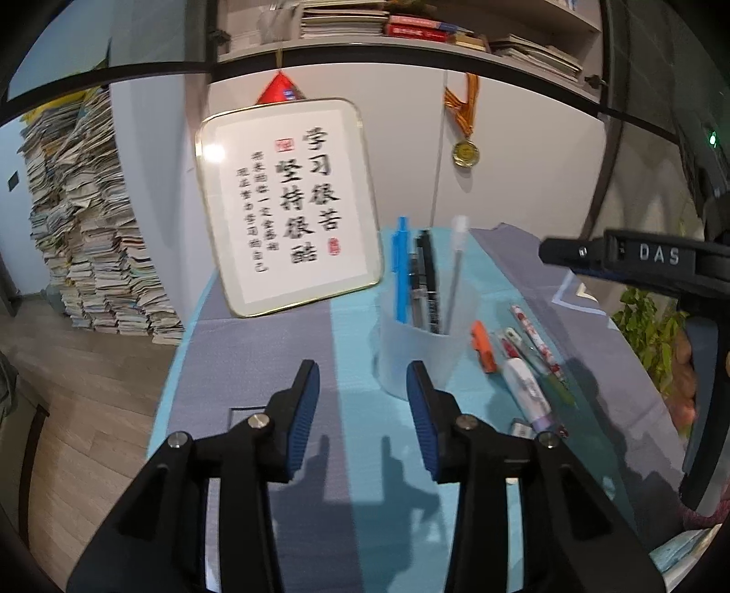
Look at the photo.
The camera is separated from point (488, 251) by 17 inches.
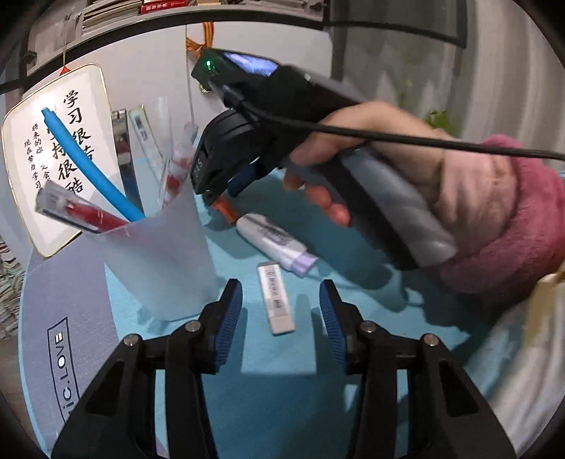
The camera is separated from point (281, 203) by 10 inches.
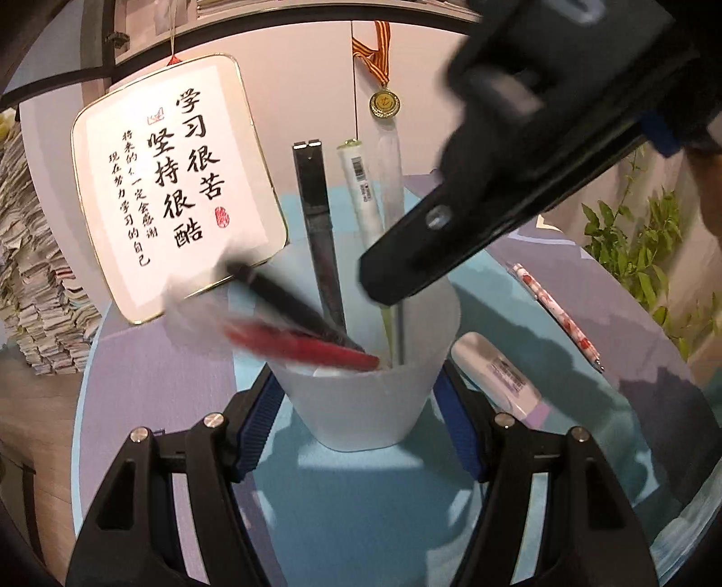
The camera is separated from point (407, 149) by 22 inches.
